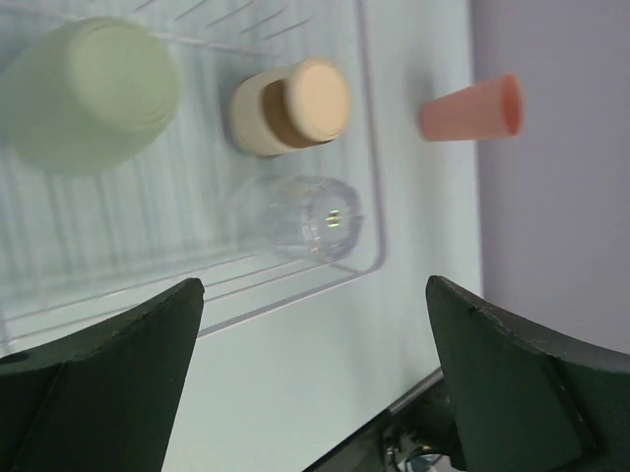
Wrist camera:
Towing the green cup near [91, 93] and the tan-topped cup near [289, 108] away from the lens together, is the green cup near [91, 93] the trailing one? yes
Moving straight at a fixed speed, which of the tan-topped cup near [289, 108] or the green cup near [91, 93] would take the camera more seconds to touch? the tan-topped cup
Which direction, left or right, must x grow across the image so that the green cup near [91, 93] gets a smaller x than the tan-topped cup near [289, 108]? right
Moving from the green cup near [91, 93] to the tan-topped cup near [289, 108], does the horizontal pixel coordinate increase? yes
